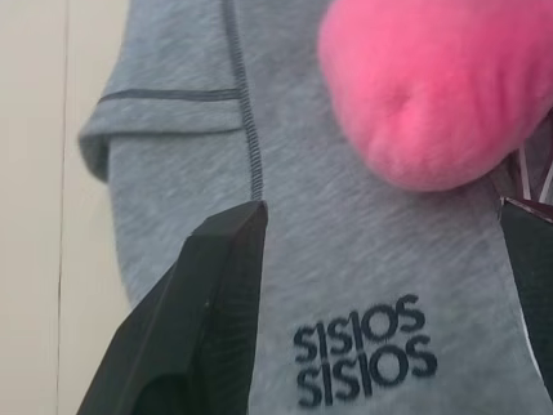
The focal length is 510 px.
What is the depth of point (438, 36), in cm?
11.6
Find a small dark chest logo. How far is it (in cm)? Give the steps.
Location: (351, 356)
Endpoints: (348, 315), (372, 395)
Size in pixels = sqrt((372 - 348)**2 + (395 - 315)**2) = 84 px
Physical size ~ 2.3 cm
Depth = focal length * physical size / size in pixels = 510 * 2.3 / 84 = 14.0 cm
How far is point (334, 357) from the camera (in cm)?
14.5
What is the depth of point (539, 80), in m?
0.12
